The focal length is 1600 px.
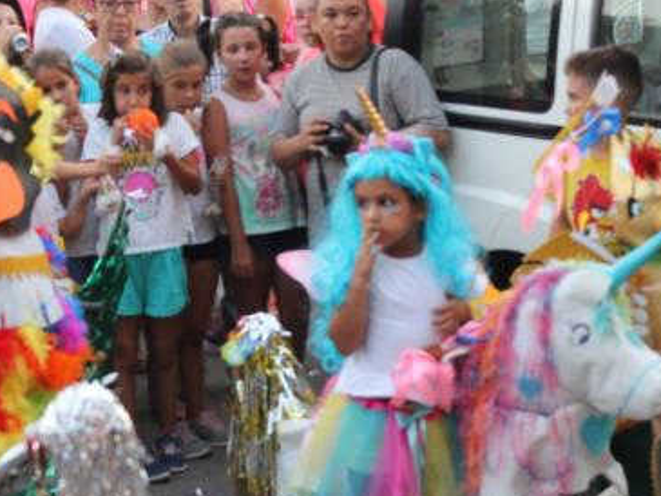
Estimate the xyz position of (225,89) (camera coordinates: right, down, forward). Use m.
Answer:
(-0.42, -0.63, 6.41)

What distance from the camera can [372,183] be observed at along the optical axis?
13.6 feet

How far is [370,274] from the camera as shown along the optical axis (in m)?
4.20

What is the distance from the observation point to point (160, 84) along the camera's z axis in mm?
5876

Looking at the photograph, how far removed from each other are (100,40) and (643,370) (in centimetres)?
348

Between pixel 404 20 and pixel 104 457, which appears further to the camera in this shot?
pixel 404 20

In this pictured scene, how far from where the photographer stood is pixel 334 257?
4.29m

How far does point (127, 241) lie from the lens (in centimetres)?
574

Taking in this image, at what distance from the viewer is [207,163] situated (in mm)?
6227

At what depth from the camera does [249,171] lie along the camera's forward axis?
20.7 feet

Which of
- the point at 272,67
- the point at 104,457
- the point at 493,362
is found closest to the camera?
the point at 104,457

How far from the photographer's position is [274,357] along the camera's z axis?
4.68m

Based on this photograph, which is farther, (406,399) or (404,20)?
(404,20)

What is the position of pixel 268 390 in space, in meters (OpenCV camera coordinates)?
(-0.18, 0.41, 4.65)

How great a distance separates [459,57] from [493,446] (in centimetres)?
227

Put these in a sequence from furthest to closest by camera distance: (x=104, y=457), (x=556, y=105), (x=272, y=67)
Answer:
(x=272, y=67), (x=556, y=105), (x=104, y=457)

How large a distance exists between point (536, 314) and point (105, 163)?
1.75 m

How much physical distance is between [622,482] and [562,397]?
0.38 meters

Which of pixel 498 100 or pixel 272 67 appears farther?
pixel 272 67

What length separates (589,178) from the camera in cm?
485

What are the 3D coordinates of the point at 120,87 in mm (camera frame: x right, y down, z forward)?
(-757, -578, 5820)

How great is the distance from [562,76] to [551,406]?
6.00ft

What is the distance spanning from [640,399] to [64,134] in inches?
108
